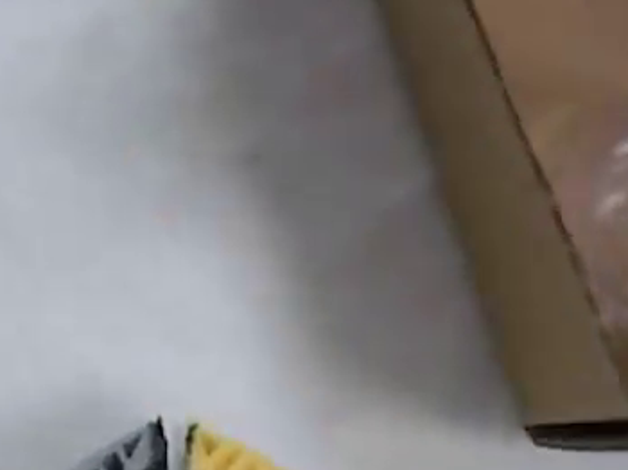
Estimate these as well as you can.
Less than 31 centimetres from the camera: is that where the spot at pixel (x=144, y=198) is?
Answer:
yes
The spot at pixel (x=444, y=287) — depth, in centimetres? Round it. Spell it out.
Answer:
sixteen centimetres
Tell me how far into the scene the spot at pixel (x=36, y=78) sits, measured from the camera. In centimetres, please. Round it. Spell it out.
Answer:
seventeen centimetres
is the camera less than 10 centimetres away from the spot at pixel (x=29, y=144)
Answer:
no
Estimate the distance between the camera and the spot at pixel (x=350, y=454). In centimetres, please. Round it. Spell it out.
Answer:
fifteen centimetres
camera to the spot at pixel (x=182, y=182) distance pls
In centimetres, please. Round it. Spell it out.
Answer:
sixteen centimetres
